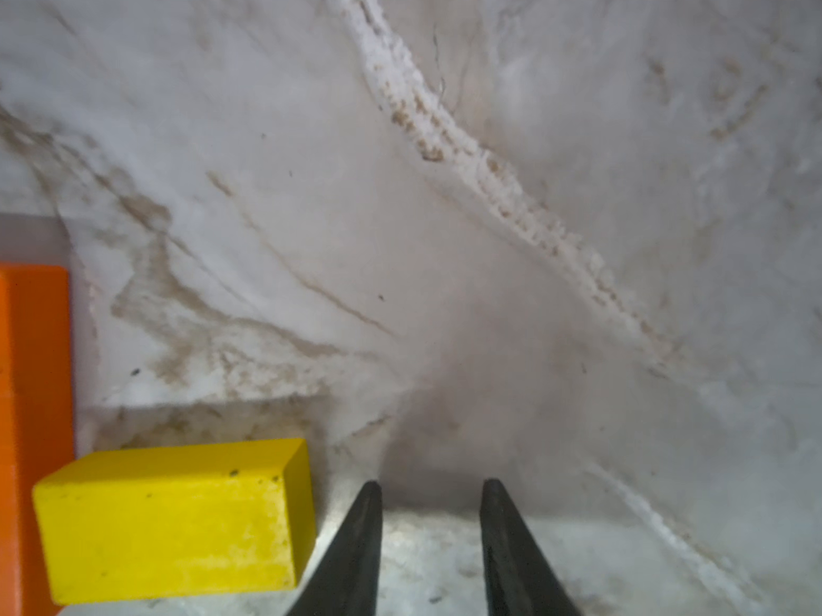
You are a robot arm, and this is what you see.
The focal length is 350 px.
Operator: Robot, is the yellow block at (x=176, y=517) under 4 cm from your finger tips?
Robot: No
